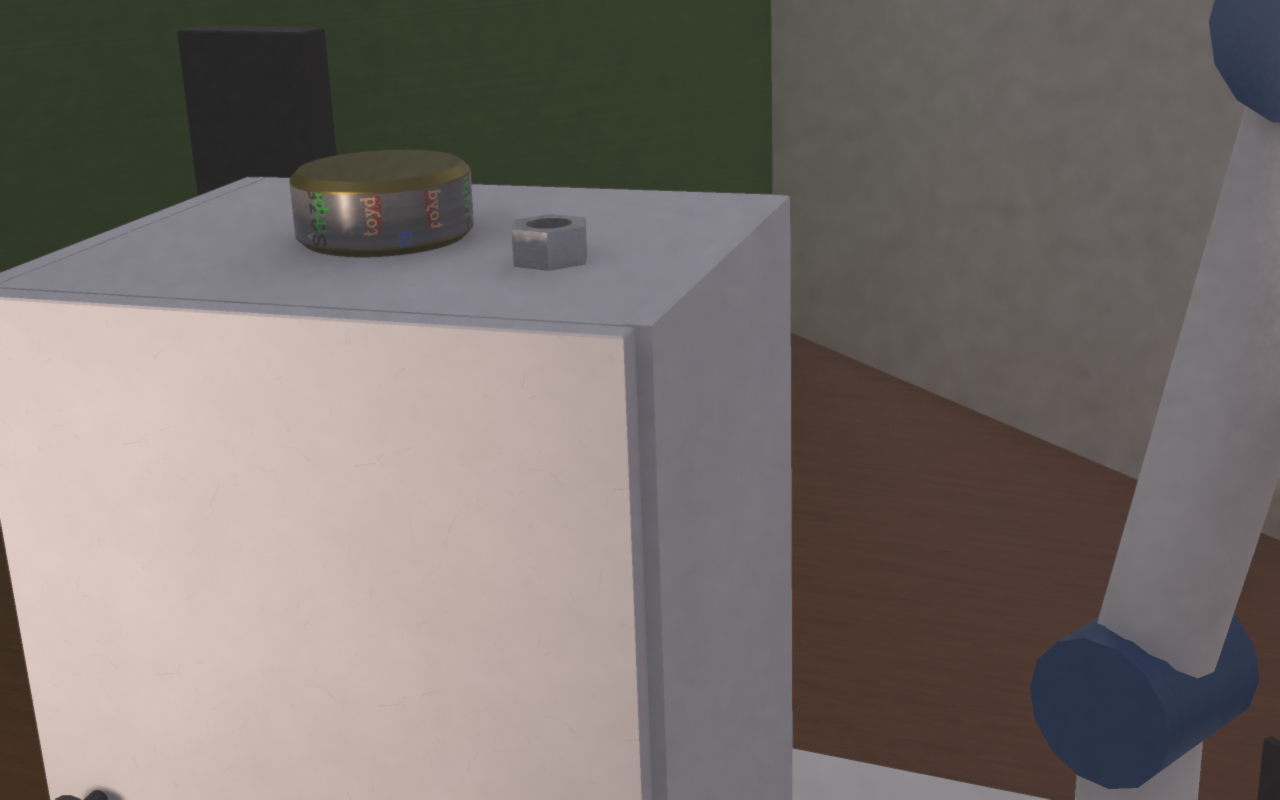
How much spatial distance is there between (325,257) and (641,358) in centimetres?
19.3

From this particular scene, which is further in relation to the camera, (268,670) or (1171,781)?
(1171,781)

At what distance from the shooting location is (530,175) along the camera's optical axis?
463.5 centimetres

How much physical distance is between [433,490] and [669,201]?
0.794ft

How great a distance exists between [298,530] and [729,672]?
223 millimetres

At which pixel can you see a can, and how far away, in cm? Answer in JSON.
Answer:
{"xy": [382, 203], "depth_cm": 73.7}

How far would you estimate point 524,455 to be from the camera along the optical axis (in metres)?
0.649

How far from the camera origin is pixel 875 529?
3.675m

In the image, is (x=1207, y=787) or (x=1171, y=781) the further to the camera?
(x=1207, y=787)

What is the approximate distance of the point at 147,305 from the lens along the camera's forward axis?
2.245 feet

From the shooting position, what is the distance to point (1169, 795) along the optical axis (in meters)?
0.978

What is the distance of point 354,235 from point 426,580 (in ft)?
0.546

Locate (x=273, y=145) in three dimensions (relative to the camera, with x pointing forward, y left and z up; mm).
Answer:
(3303, 740, 514)

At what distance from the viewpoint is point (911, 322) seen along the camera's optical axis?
179.45 inches

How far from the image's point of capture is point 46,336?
0.703 m

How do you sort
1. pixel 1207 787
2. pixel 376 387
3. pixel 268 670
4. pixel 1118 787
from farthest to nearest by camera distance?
pixel 1207 787 → pixel 1118 787 → pixel 268 670 → pixel 376 387

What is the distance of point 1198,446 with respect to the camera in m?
0.883

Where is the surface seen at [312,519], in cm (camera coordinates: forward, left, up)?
(69.1, 13.8, -5.1)
